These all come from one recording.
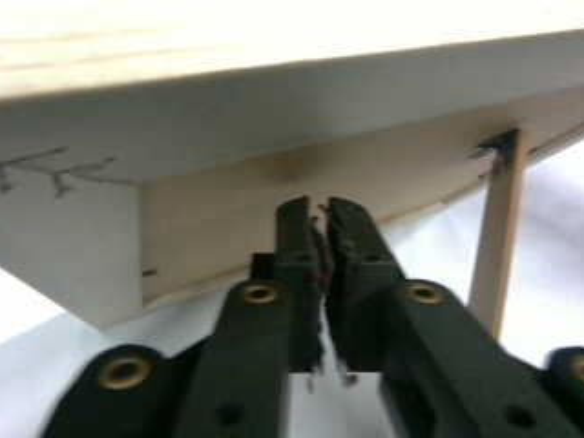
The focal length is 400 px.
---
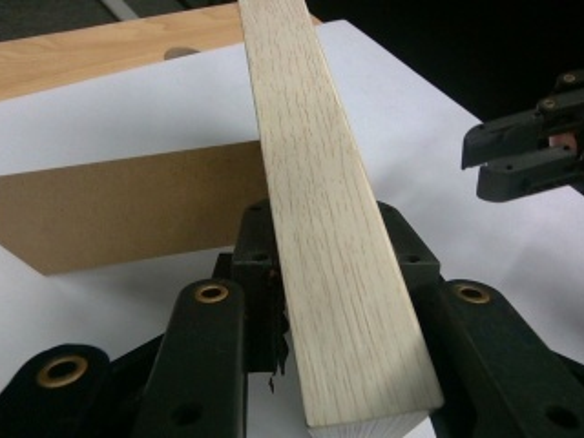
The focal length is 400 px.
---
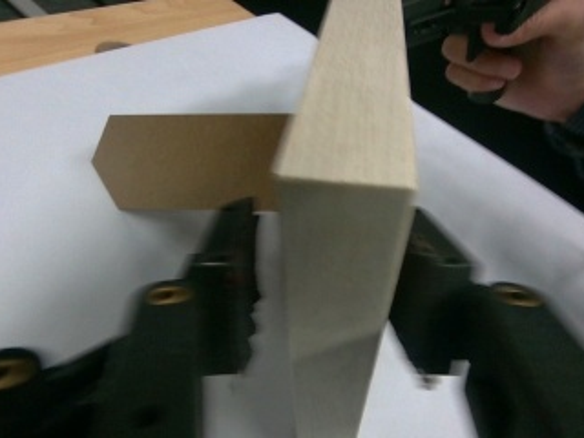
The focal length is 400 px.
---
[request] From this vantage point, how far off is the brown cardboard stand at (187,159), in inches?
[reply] 9.1
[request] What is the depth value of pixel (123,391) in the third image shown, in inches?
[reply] 2.0
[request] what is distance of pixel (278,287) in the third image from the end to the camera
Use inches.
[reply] 2.9
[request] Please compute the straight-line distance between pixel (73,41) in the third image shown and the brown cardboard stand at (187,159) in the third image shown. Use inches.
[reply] 10.6
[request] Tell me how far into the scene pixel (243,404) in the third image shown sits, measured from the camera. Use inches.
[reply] 8.3
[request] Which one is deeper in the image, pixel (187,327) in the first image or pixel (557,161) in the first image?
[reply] pixel (557,161) in the first image
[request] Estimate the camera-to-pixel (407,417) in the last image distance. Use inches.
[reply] 9.5
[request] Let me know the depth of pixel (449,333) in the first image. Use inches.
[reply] 2.4
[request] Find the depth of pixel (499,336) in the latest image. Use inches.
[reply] 2.5
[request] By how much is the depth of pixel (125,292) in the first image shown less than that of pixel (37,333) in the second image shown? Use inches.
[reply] 2.3
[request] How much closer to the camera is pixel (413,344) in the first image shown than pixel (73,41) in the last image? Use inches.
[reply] 13.0
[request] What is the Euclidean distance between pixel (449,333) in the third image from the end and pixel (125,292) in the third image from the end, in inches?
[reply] 5.0
